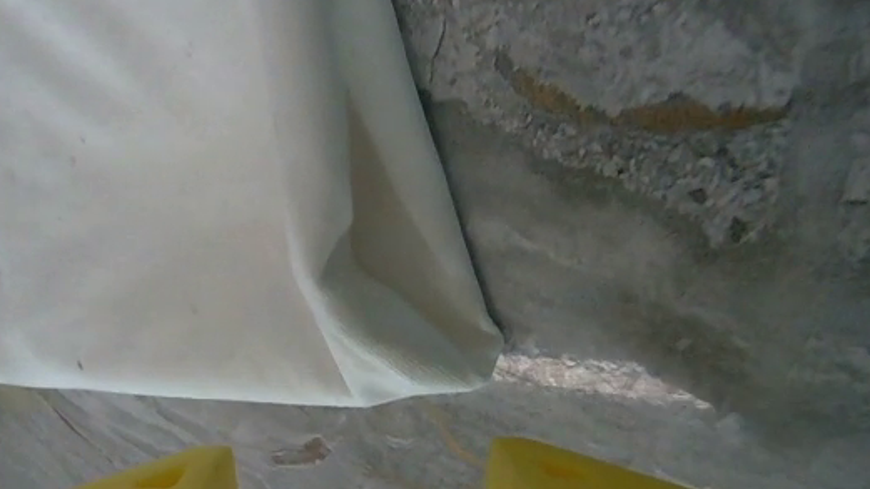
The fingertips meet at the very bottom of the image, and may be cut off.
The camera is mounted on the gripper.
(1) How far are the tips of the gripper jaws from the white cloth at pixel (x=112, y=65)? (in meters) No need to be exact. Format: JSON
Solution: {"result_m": 0.11}
